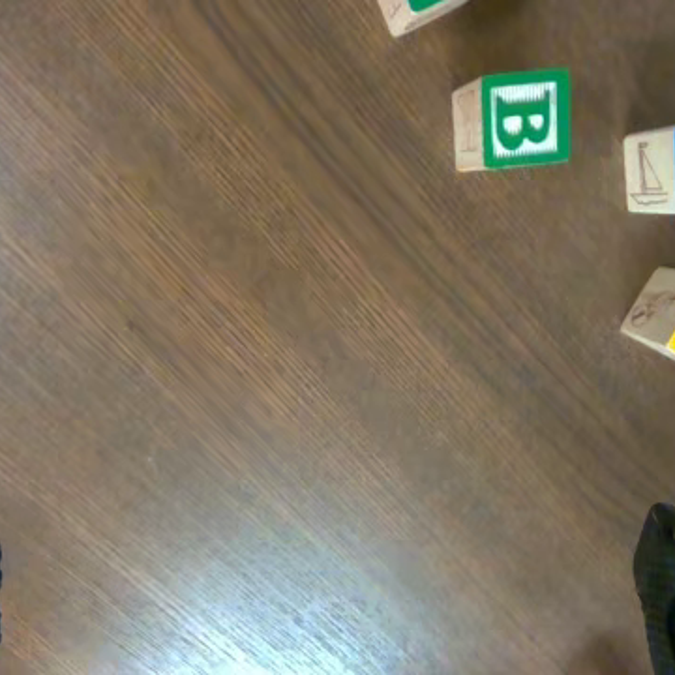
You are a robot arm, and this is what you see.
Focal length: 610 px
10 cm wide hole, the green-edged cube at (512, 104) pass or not yes
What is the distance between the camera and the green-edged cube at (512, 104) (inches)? 7.9 in
